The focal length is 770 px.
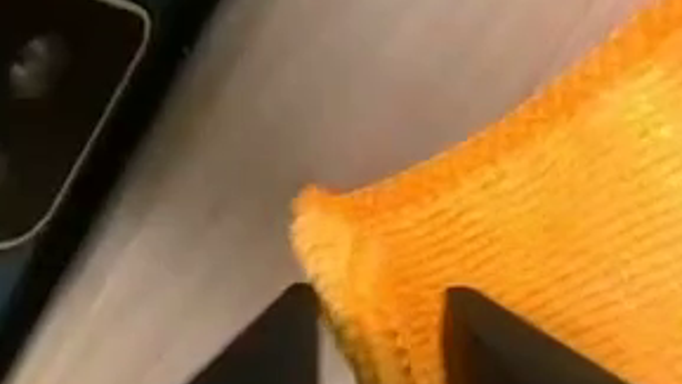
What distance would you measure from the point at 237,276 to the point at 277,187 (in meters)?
0.02

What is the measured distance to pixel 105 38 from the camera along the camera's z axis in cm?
10.7

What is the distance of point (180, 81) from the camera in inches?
5.19

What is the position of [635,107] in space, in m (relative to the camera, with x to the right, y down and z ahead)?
(0.041, -0.012, 0.108)

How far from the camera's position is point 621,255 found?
108mm

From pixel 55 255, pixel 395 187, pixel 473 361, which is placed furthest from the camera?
pixel 55 255

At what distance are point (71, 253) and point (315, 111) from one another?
53 mm

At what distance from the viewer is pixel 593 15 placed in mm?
118

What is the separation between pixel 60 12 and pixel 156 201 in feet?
0.15

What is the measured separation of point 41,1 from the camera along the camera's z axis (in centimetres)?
9.2

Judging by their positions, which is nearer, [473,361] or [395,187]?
[473,361]

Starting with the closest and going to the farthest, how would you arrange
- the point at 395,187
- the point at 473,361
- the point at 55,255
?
the point at 473,361, the point at 395,187, the point at 55,255

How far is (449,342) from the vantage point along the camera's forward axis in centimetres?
10.3

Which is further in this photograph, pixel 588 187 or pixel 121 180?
pixel 121 180

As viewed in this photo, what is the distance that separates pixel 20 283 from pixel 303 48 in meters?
0.07

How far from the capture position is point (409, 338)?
10.9cm

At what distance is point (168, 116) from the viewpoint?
0.13m

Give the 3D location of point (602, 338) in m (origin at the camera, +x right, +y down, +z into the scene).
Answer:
(0.037, 0.021, 0.108)

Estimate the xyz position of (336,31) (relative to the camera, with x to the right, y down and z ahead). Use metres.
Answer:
(-0.001, -0.026, 0.126)

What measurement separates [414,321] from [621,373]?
3.0 centimetres

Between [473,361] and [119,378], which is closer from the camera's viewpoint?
[473,361]

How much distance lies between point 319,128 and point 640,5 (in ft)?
0.17

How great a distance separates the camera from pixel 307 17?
126 millimetres
